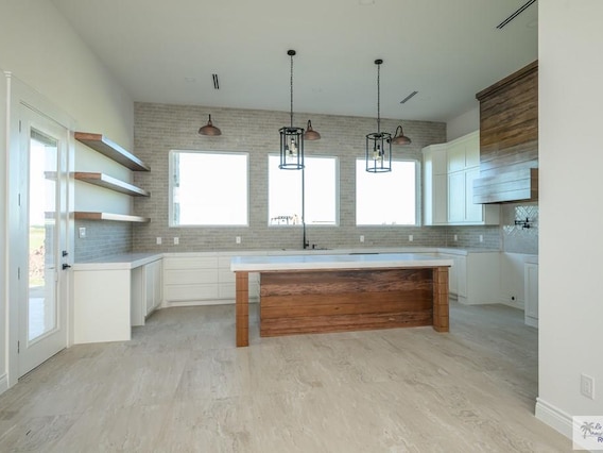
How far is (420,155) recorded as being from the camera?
6.50 meters

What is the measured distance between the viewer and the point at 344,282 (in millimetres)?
3940

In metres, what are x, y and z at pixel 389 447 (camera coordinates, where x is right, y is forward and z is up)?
(0.48, 1.83, -1.21)

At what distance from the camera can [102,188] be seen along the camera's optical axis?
173 inches

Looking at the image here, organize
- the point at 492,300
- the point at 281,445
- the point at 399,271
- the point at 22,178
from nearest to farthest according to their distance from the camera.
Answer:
the point at 281,445 < the point at 22,178 < the point at 399,271 < the point at 492,300

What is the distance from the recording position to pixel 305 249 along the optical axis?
5.86m

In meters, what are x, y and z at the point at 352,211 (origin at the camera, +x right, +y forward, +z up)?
(0.97, 6.25, 0.29)

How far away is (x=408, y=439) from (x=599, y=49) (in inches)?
93.3

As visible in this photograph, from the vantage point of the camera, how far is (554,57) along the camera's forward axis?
198 centimetres

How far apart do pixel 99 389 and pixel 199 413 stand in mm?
923

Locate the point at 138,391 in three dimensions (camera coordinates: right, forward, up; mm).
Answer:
(-1212, 2545, -1231)

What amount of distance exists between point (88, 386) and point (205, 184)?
3.79 m

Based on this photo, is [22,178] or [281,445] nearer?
[281,445]

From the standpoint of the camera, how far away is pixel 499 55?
13.2 ft

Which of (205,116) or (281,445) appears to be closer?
(281,445)

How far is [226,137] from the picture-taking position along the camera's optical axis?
5862 millimetres

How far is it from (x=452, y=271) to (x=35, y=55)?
594 centimetres

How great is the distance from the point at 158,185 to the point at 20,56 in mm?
2992

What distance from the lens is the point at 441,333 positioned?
386 centimetres

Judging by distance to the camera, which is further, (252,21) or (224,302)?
(224,302)

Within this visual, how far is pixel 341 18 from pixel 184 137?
11.3 feet

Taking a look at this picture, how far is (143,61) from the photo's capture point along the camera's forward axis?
13.9 feet

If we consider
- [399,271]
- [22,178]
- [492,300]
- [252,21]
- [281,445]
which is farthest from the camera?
[492,300]
